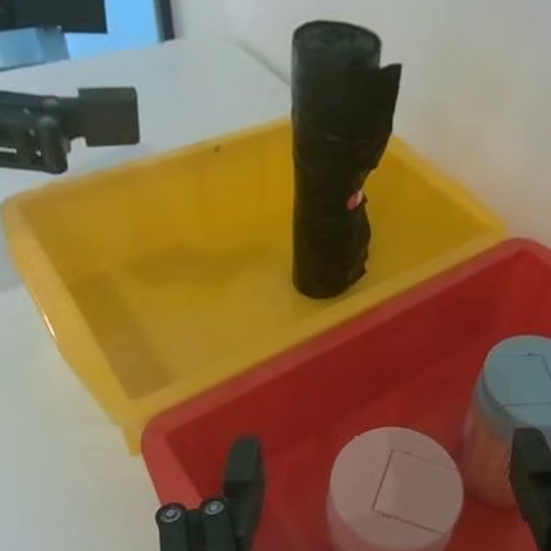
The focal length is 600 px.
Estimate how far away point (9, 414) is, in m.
0.325
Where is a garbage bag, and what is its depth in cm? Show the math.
Position in the image: (327, 165)
Opposite edges: (294, 159), (381, 161)
Size in pixels = √((381 - 294)² + (161 - 159)²) = 87 px
Physical size ≈ 4.5 cm
Distance = focal length · physical size / size in pixels = 600 · 4.5 / 87 = 31.0 cm
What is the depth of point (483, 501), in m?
0.302
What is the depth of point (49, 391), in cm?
33.4
